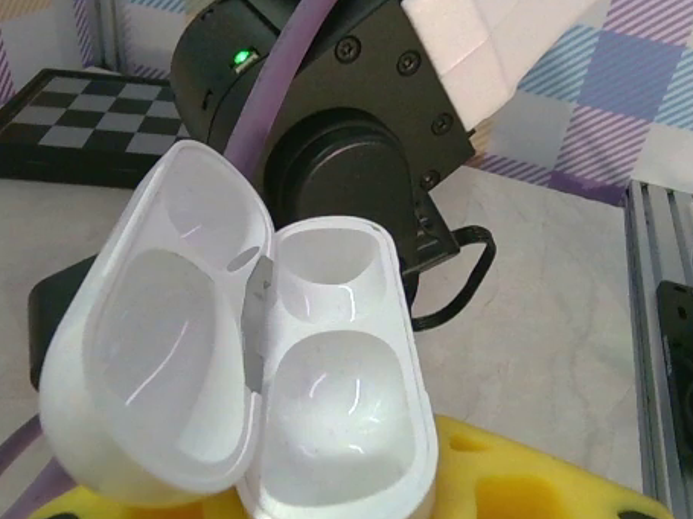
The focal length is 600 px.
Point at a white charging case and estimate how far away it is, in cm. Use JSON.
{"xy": [230, 352], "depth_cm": 6.8}
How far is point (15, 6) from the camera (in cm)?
71.5
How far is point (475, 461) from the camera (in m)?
0.069
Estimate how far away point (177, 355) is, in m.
0.063
